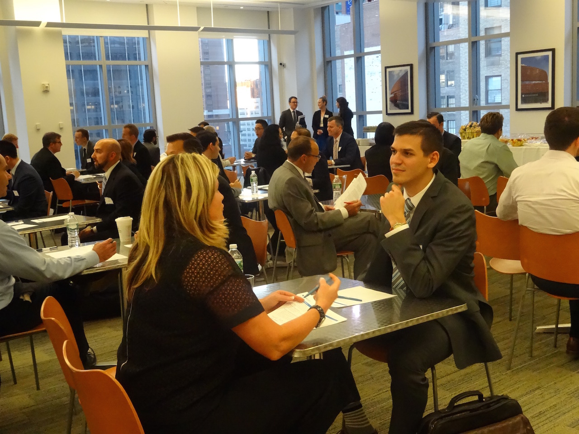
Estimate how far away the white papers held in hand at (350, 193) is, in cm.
444.9
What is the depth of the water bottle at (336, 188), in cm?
563.7
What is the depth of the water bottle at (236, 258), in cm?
291.8
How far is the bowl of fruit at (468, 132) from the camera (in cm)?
864.1
